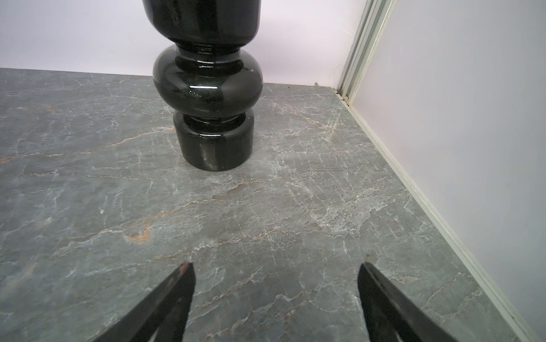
the spot at pixel 381,18 camera range: 345 mm
d(the spot at pixel 370,254, the spot at pixel 50,94): 476 mm
depth to the spot at pixel 50,94: 286 mm
